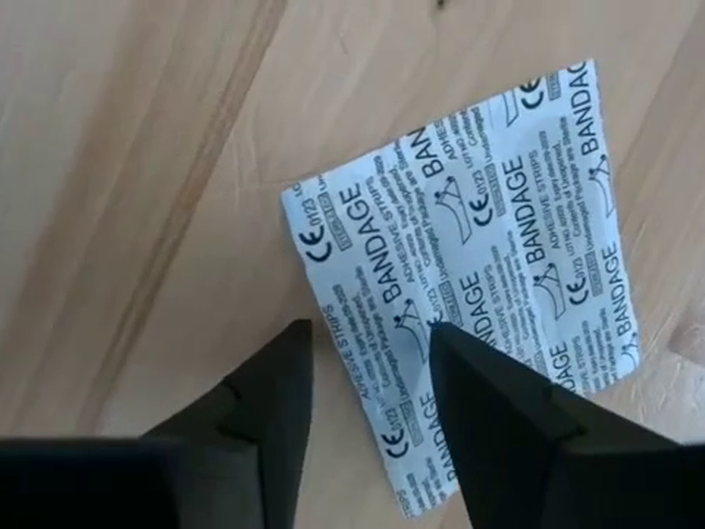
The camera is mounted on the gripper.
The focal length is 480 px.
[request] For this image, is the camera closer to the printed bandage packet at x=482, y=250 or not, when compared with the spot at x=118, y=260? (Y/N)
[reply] N
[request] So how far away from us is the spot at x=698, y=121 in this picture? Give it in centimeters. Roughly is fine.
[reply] Measured from the camera, the spot at x=698, y=121 is 13 centimeters away.
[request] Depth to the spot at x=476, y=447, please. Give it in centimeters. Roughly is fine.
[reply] The camera sees the spot at x=476, y=447 at a depth of 8 centimeters.
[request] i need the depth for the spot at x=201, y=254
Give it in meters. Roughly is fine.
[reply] The camera is separated from the spot at x=201, y=254 by 0.09 meters.
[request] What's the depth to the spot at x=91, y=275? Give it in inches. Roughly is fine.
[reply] The z-distance from the camera to the spot at x=91, y=275 is 3 inches.
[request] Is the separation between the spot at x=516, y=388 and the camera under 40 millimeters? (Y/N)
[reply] N
